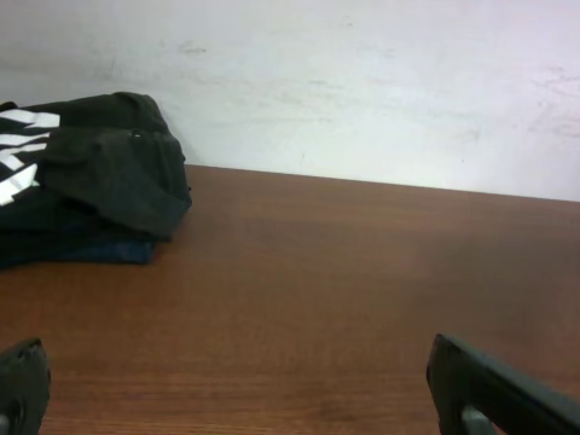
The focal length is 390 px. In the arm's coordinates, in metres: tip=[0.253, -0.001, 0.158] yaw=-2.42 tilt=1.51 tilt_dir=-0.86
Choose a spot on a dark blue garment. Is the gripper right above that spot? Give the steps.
Dark blue garment: pixel (115, 251)
Where the gripper would land: below the picture
Gap right in the picture ~ -0.105 m
Gap up in the picture ~ 0.250 m
Picture right, in the arm's axes = (cos(yaw), sin(yaw)) = (cos(-2.42), sin(-2.42)) = (-0.751, -0.661)
Picture up, in the arm's axes = (-sin(yaw), cos(yaw)) = (0.661, -0.751)
Move = gap right * picture right + gap up * picture up = -0.105 * (-0.751, -0.661) + 0.250 * (0.661, -0.751) = (0.244, -0.118) m
Target = tip + move = (0.253, -0.001) + (0.244, -0.118) = (0.497, -0.119) m
Distance to move = sqrt(0.244**2 + (-0.118)**2) = 0.271 m
Lined up (within 0.02 m)? 0.271 >= 0.02, so no
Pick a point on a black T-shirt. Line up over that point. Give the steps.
Black T-shirt: pixel (35, 175)
Where the gripper would land: below the picture
Gap right in the picture ~ -0.180 m
Gap up in the picture ~ 0.263 m
Picture right, in the arm's axes = (cos(yaw), sin(yaw)) = (cos(-2.42), sin(-2.42)) = (-0.751, -0.661)
Picture up, in the arm's axes = (-sin(yaw), cos(yaw)) = (0.661, -0.751)
Move = gap right * picture right + gap up * picture up = -0.180 * (-0.751, -0.661) + 0.263 * (0.661, -0.751) = (0.309, -0.079) m
Target = tip + move = (0.253, -0.001) + (0.309, -0.079) = (0.562, -0.080) m
Distance to move = sqrt(0.309**2 + (-0.079)**2) = 0.319 m
Lined up before the move (within 0.02 m)? 0.319 >= 0.02, so no
